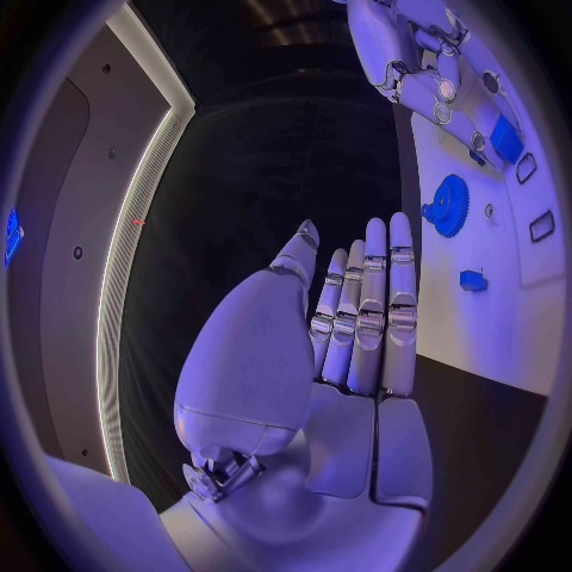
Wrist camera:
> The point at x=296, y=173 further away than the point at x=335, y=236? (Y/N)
Y
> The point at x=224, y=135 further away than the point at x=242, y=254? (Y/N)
Y
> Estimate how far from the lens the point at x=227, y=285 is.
roughly 62.4cm
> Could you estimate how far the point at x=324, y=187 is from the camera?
roughly 55.8cm
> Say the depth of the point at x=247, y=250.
roughly 61.6cm
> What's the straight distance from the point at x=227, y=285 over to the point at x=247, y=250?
roughly 13.8cm
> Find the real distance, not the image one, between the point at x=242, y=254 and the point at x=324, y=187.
roughly 37.8cm
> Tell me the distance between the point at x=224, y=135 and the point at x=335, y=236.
roughly 87.9cm
